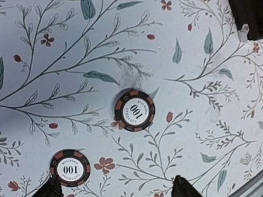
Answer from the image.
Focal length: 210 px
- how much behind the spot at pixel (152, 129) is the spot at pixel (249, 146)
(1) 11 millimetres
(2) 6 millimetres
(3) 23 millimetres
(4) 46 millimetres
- (4)
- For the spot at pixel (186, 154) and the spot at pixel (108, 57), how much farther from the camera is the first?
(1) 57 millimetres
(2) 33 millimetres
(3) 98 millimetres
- (2)
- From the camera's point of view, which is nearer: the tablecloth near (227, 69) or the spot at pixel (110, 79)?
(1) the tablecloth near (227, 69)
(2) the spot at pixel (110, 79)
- (2)
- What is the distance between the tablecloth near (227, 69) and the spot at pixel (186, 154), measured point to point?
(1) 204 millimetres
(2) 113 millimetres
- (2)
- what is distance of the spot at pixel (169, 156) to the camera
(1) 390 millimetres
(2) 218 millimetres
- (2)
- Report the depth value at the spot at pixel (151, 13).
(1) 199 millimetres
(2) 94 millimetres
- (1)
